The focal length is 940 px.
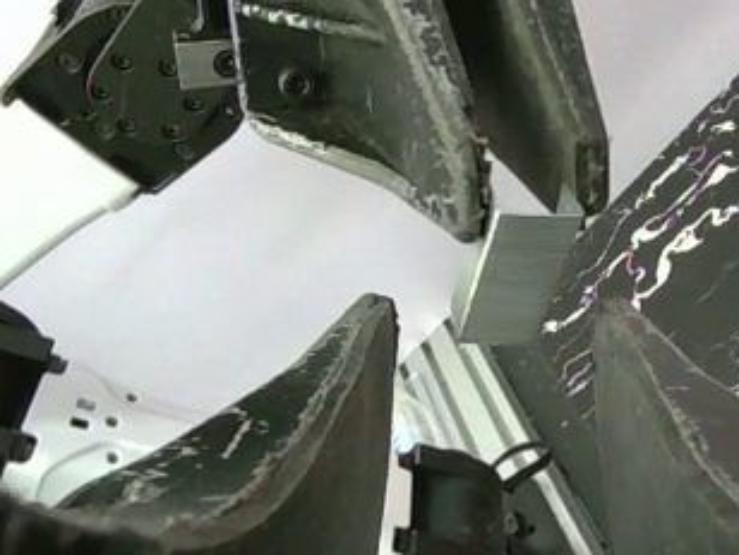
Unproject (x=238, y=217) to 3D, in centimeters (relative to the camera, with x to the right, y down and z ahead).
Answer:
(-10.1, -4.9, 76.7)

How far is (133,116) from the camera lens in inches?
11.80

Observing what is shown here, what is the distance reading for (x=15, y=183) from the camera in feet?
1.092

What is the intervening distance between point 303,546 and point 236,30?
11.8 centimetres

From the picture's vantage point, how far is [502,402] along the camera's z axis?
2.425ft

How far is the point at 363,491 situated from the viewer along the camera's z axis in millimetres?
117

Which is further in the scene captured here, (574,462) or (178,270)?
(178,270)

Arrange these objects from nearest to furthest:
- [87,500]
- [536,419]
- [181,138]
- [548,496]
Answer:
[87,500], [181,138], [548,496], [536,419]

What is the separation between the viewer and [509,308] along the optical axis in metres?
0.132

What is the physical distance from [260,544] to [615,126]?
2.478 ft

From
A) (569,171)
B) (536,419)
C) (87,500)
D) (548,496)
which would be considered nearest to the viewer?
(87,500)

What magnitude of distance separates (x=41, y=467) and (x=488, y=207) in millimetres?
377

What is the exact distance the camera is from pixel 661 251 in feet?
2.271

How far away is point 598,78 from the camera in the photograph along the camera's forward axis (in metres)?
0.753

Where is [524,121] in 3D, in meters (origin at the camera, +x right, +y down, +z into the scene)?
(0.024, -0.024, 0.141)

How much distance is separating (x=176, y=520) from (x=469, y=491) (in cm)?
47.5

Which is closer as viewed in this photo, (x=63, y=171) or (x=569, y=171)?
(x=569, y=171)

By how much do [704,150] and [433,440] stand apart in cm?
31.9

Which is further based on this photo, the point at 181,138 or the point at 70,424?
the point at 70,424

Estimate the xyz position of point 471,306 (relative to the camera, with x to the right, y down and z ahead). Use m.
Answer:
(0.015, 0.004, 0.132)

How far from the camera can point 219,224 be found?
76.7 centimetres

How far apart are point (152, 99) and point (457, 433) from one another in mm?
516

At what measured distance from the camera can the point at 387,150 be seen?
6.12 inches
